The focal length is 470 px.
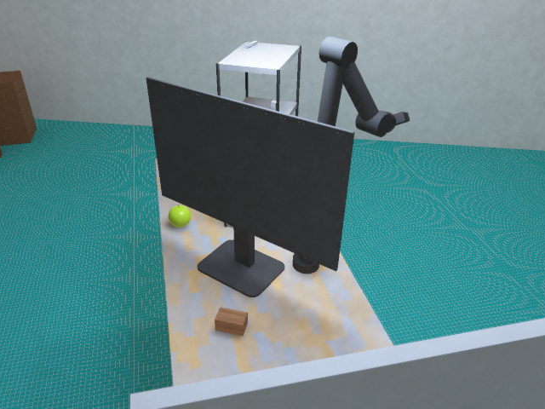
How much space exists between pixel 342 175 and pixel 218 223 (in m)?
0.65

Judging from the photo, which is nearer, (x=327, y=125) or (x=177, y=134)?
(x=327, y=125)

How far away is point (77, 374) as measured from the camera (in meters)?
2.00

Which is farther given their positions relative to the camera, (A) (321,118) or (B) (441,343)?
(A) (321,118)

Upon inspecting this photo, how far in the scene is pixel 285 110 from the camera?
143.0 cm

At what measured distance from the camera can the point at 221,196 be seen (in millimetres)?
1268

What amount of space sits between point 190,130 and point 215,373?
23.89 inches

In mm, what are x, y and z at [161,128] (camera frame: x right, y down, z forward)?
(-307, -211, 1281)

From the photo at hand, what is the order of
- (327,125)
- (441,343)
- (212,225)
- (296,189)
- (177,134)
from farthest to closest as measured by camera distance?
(212,225) > (177,134) > (296,189) > (327,125) > (441,343)

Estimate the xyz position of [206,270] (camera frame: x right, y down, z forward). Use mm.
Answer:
(-191, 191, 1346)

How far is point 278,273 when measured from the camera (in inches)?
52.81

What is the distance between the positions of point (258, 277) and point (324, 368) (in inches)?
34.73

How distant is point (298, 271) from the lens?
1.36m

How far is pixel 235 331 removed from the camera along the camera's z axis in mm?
1159

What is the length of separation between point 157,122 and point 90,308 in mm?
1411

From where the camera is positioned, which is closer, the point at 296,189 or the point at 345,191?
the point at 345,191

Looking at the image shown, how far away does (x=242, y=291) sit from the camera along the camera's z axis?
1279 millimetres

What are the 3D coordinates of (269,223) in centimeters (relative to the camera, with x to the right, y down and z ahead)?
(-0.8, 5.0, 121.0)

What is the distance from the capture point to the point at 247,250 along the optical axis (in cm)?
132.7

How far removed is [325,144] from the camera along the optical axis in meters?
1.00

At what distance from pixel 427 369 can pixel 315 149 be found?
2.020 ft

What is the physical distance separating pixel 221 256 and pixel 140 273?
50.96 inches

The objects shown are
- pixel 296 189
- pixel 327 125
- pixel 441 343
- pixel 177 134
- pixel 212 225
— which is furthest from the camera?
pixel 212 225
